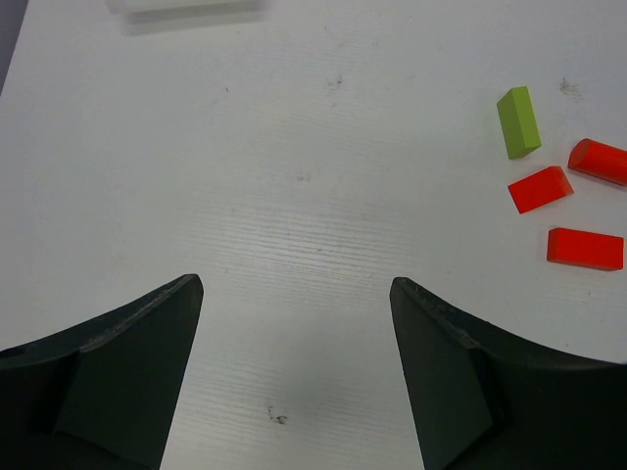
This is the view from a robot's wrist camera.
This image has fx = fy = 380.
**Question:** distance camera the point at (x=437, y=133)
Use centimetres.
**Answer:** Close to 31.4 cm.

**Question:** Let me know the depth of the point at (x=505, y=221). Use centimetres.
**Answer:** Around 30.2 cm.

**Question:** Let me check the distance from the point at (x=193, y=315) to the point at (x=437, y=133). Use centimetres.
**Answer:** Estimated: 25.5 cm.

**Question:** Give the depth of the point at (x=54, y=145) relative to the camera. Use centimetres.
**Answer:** I'd estimate 32.1 cm.

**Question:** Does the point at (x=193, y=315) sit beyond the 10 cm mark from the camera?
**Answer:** yes

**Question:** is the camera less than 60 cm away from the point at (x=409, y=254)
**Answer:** yes

